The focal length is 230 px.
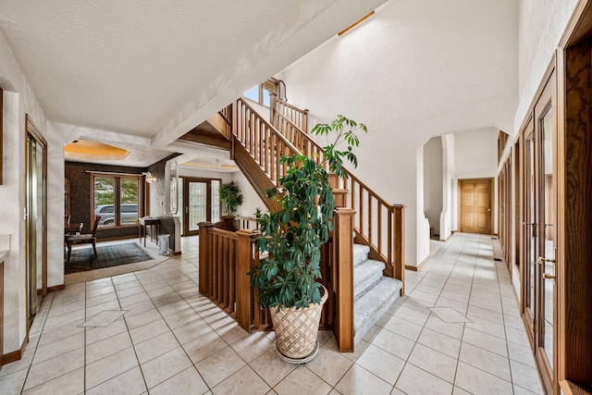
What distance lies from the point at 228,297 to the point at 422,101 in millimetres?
4270

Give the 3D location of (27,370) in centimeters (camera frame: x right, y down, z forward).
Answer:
(-206, 133, 173)

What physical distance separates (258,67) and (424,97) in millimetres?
3378

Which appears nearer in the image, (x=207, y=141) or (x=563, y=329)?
(x=563, y=329)

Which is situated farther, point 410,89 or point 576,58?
point 410,89

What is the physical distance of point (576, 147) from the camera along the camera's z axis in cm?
113

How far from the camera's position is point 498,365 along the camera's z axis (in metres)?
1.76

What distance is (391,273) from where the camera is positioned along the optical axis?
3.15 metres

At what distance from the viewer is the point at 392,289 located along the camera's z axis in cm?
279

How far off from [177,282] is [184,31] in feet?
11.1

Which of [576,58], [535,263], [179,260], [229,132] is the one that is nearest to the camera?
[576,58]

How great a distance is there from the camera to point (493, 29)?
323cm

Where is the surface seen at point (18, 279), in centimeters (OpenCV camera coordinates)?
(-229, 68, 186)

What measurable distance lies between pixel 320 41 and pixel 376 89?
3.44 m

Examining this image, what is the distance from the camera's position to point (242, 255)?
2254mm

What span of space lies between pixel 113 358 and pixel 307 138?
12.0 feet

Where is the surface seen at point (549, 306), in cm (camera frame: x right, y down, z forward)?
(173, 74, 154)

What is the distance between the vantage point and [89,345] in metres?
2.02

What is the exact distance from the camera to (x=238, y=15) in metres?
1.34

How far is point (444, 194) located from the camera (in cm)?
675

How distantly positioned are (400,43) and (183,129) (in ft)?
12.9

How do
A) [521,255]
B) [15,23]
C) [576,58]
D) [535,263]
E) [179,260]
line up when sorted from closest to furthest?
[576,58], [15,23], [535,263], [521,255], [179,260]
